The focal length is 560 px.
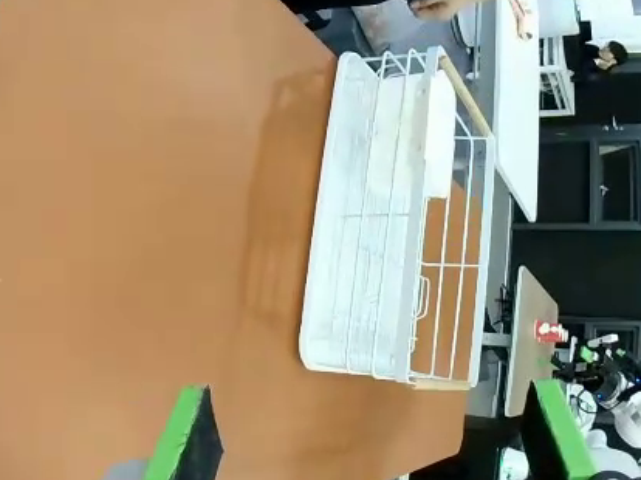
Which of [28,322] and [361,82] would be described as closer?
[28,322]

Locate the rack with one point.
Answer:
(395, 236)

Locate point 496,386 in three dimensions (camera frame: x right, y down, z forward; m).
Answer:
(0.723, 0.610, 2.196)

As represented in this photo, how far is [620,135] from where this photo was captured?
379.0cm

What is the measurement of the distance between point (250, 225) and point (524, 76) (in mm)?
1395

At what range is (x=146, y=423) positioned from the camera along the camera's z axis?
45.3 cm

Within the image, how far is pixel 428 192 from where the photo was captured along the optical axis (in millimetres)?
651

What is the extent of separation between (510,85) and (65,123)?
53.03 inches

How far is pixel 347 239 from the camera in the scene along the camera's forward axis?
0.701 meters

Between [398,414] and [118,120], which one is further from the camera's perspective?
[398,414]

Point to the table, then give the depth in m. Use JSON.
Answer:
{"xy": [102, 251], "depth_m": 0.421}

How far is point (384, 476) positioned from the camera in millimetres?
856

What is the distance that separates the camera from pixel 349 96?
713 millimetres

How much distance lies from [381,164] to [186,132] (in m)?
0.287

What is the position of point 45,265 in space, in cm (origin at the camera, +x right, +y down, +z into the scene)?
(-20.0, 1.8, 37.5)

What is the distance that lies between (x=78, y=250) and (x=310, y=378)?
14.27 inches

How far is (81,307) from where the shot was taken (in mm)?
403

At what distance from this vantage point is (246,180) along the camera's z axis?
0.574 m

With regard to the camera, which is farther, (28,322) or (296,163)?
(296,163)
